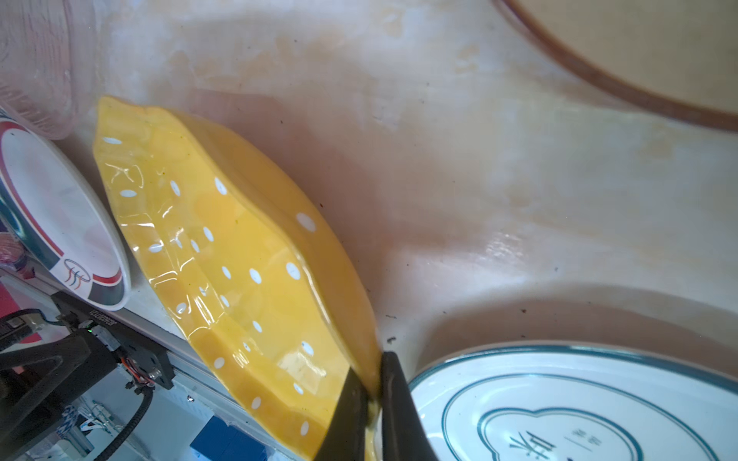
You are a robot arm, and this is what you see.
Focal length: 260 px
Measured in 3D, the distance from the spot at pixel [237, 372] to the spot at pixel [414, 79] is 211 millimetres.
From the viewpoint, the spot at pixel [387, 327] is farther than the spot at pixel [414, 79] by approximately 58 millimetres.
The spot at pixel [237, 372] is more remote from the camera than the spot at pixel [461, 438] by 29 millimetres.
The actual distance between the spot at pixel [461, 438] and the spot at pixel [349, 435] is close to 139 millimetres.
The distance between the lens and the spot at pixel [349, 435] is 59 millimetres.
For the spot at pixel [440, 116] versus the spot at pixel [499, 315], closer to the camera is the spot at pixel [440, 116].
